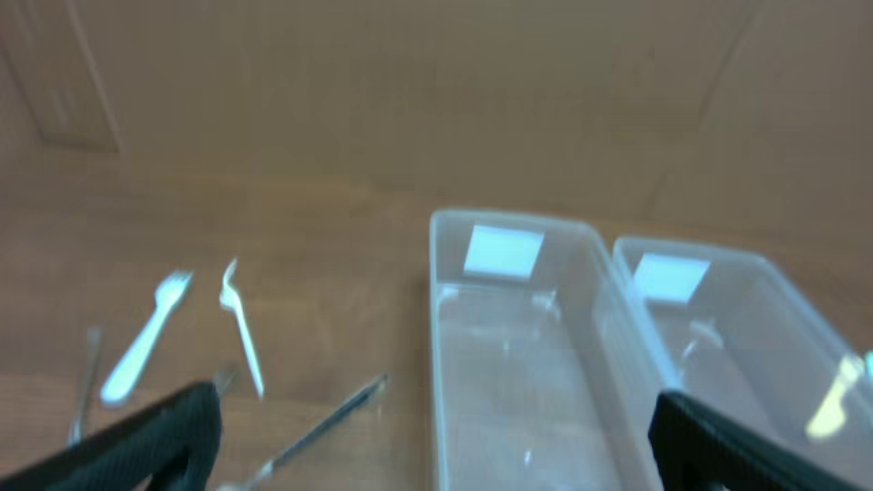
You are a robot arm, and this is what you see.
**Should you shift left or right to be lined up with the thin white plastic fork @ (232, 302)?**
left

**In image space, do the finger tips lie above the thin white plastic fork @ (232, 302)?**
no

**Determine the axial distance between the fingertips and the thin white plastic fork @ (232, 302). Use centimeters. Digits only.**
31.9

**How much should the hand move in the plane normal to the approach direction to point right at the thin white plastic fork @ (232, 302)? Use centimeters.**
left by 21.6, down by 18.4

